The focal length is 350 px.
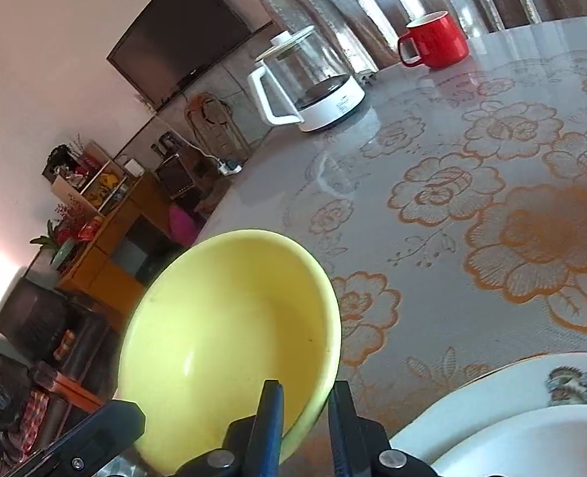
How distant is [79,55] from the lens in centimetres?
207.2

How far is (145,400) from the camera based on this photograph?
0.152 m

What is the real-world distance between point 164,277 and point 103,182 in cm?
321.7

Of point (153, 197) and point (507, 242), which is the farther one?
point (153, 197)

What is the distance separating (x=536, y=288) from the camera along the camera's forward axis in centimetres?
18.0

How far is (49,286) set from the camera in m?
2.396

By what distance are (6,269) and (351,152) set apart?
304.4 cm

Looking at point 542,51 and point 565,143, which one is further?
point 542,51

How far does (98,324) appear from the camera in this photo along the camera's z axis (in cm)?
226.3

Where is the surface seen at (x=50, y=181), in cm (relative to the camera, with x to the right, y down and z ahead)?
(-214.0, -60.5, 256.9)

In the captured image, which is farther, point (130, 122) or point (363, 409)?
point (130, 122)

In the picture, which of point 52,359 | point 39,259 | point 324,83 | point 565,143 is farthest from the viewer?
point 39,259

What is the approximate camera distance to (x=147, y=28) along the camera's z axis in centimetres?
181.4

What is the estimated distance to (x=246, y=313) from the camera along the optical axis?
0.181m

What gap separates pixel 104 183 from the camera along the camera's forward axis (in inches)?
113.39

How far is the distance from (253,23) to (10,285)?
264.3cm

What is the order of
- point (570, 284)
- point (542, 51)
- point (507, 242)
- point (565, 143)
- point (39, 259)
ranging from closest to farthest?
point (570, 284) → point (507, 242) → point (565, 143) → point (542, 51) → point (39, 259)

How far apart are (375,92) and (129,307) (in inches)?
98.86

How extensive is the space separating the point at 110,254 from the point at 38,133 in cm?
145.3

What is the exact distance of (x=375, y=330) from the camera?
0.237 m

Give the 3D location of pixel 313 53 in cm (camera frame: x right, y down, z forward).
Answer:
(2.9, -30.5, 51.9)

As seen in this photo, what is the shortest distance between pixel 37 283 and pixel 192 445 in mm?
3025

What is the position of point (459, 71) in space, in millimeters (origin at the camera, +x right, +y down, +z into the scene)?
(252, -275, 467)
